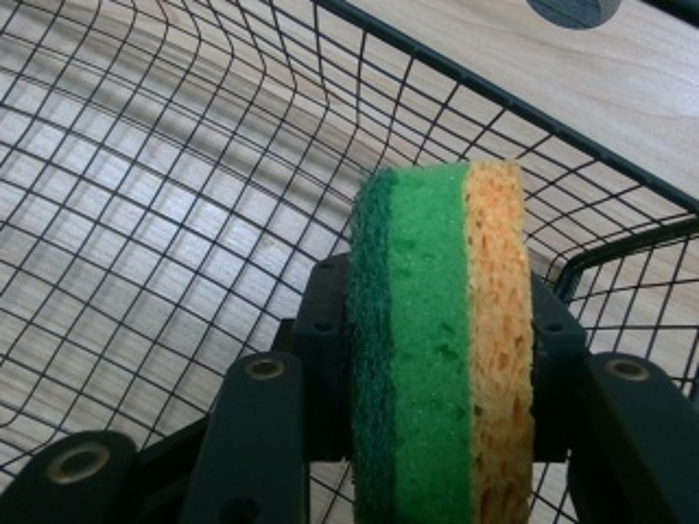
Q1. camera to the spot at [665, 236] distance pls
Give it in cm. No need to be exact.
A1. 13 centimeters.

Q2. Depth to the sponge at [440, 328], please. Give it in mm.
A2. 69 millimeters.

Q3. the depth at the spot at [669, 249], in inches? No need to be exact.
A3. 7 inches.

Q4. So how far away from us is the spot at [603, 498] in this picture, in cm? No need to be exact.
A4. 6 centimeters.

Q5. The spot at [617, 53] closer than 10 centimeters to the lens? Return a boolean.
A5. False

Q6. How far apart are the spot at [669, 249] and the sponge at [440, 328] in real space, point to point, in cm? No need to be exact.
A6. 16 centimeters.

